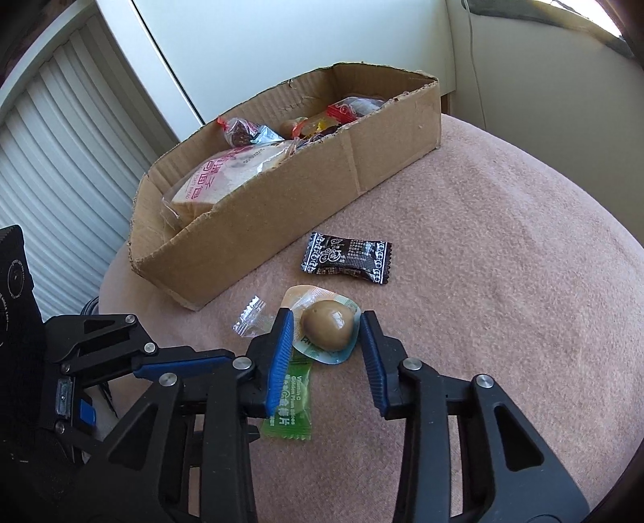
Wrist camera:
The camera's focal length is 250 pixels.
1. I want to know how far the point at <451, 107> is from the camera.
55.6 cm
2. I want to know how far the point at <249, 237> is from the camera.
14.3 cm
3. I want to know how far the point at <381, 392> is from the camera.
6.9 cm
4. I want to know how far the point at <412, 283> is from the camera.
13.0 cm
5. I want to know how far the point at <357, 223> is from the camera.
16.5 cm
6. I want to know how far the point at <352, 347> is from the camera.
11.8 cm
